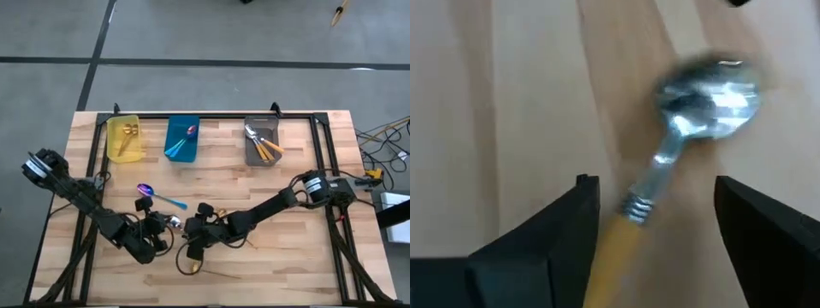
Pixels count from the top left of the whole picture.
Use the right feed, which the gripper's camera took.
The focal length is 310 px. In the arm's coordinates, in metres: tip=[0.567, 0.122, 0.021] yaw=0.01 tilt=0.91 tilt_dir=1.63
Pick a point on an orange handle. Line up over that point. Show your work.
Orange handle: at (615, 242)
Going straight down, the gripper lands at: (664, 203)
Error right in the image ≈ -0.018 m
Error up in the image ≈ -0.015 m
Image right, in the arm's axes = (cos(yaw), sin(yaw)) = (cos(0.01), sin(0.01)) = (1.000, 0.010)
Image up, in the arm's axes = (-sin(yaw), cos(yaw)) = (-0.010, 1.000)
Move = error right × image right + error up × image up = -0.018 × (1.000, 0.010) + (-0.015) × (-0.010, 1.000) = (-0.018, -0.015) m
New position = tip + move = (0.567, 0.122) + (-0.018, -0.015) = (0.549, 0.107) m
Distance to move = √((-0.018)² + (-0.015)²) = 0.023 m
Lined up to begin with (within 0.02 m)? 0.023 ≥ 0.02, so no
